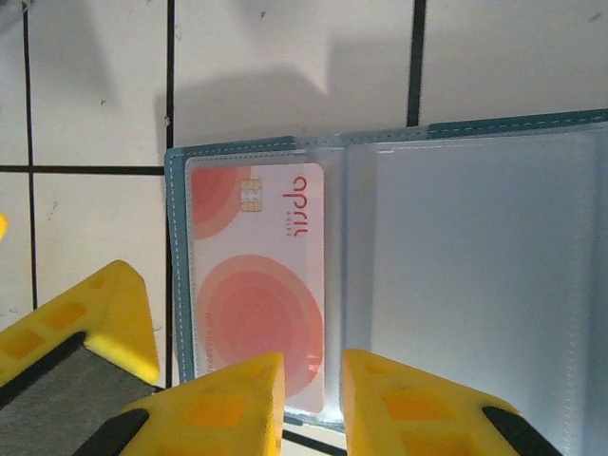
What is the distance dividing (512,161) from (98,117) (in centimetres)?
17.4

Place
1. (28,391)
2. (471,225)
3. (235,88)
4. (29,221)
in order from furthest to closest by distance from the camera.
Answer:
(29,221) > (235,88) > (471,225) > (28,391)

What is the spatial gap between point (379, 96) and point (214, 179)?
0.215 ft

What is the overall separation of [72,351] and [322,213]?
0.079 m

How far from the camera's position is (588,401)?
0.311 ft

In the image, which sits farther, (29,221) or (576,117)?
(29,221)

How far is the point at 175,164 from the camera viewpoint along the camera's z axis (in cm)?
15.2

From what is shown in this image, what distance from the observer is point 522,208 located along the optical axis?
0.100 m

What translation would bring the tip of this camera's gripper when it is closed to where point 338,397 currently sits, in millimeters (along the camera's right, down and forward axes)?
(10, 22, 34)

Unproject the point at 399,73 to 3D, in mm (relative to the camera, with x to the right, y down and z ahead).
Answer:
(30, -49, 117)

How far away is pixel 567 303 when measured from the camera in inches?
3.78

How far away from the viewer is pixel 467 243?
0.348ft

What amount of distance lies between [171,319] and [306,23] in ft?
0.429

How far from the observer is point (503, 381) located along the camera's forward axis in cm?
10.3

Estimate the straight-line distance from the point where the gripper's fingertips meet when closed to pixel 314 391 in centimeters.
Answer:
4.0

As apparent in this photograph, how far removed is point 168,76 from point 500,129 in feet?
0.420

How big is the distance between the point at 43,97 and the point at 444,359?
22.2cm

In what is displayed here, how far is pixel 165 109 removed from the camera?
158mm

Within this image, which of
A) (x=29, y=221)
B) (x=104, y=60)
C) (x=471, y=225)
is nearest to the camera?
(x=471, y=225)

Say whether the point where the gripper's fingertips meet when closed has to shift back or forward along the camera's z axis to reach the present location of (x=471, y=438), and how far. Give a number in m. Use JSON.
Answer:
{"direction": "back", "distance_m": 0.038}

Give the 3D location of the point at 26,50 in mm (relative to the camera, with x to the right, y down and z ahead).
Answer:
(-146, -95, 195)

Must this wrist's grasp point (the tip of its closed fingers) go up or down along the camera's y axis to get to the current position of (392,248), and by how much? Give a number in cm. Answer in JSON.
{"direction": "up", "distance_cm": 2.9}

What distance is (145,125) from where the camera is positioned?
0.163 meters

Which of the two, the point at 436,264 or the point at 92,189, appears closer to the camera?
the point at 436,264

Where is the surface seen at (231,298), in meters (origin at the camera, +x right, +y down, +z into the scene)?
(-0.027, 0.025, 0.140)

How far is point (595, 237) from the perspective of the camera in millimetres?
94

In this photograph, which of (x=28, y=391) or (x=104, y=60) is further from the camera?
(x=104, y=60)
